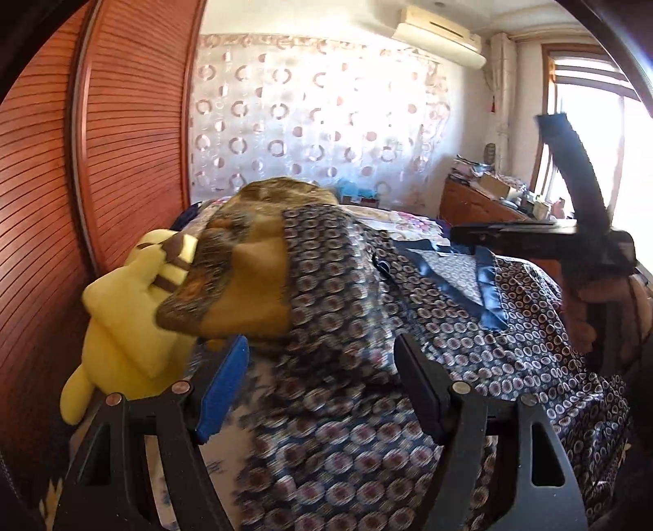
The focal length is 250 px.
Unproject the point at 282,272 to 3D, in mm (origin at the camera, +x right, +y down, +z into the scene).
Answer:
(-35, -2, 230)

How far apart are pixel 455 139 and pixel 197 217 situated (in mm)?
2182

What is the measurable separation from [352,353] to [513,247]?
13.7 cm

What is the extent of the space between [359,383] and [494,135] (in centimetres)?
250.9

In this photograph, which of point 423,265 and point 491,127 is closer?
point 423,265

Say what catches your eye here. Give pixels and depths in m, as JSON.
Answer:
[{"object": "patterned curtain", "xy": [318, 114], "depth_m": 1.671}, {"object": "brown patterned cushion", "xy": [245, 262], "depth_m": 0.244}, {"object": "yellow plush toy", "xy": [123, 323], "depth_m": 0.270}, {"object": "wooden dresser", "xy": [478, 204], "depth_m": 1.635}]

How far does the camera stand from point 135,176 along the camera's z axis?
0.628m

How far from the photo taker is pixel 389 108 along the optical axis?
1655 mm

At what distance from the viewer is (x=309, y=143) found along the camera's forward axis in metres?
1.786

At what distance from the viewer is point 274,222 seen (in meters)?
0.297

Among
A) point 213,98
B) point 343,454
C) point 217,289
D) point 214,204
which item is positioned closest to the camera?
point 343,454

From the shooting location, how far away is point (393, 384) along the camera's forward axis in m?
0.178

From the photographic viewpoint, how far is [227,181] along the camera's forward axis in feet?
6.116

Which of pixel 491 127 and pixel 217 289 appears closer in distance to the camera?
pixel 217 289

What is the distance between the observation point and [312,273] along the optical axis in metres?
0.222

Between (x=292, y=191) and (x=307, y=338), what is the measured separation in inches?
10.46

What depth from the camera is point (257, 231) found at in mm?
281

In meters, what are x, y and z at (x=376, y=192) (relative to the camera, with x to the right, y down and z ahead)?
(0.465, -0.686, 2.002)
